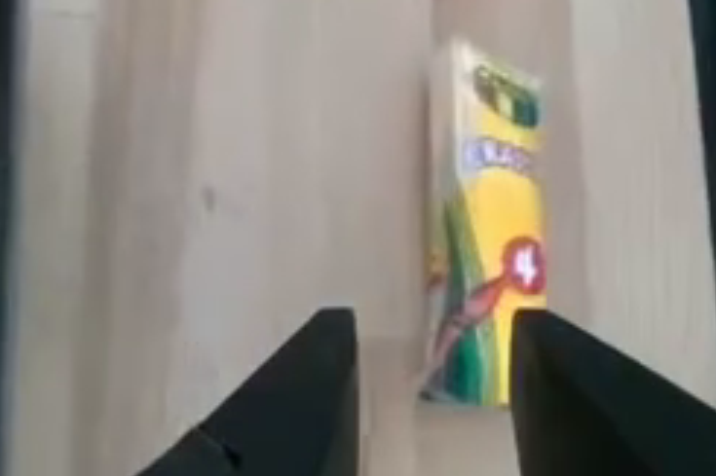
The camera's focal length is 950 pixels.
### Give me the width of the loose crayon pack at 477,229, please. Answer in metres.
0.029 m.

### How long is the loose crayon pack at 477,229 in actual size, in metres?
0.090 m.

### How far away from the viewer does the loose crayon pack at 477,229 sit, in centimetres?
23.2 cm.

